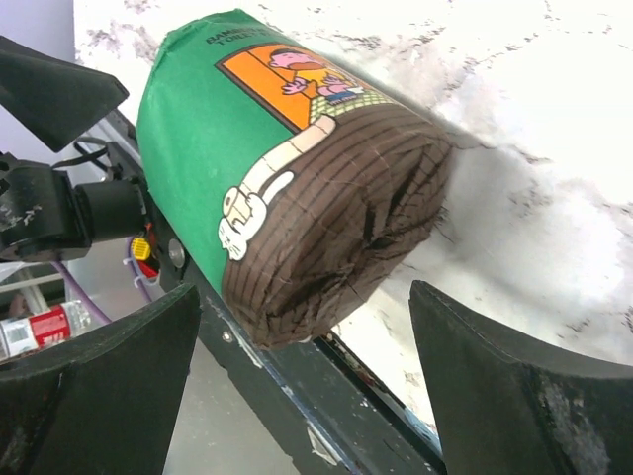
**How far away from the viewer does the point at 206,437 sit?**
0.450 m.

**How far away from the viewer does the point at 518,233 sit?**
0.169 m.

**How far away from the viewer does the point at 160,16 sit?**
0.338 m.

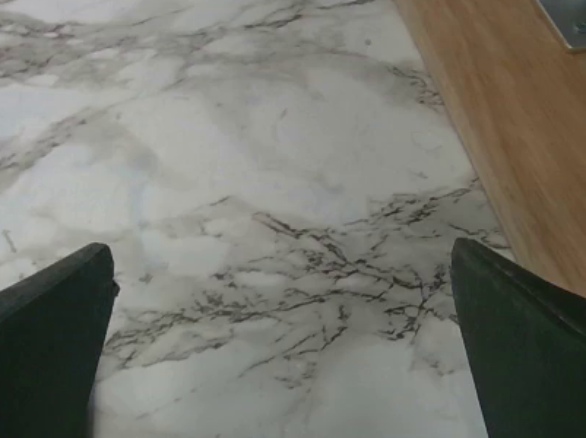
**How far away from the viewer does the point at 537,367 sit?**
0.094 m.

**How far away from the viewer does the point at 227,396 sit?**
0.201 m.

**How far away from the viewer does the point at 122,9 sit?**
0.285 m.

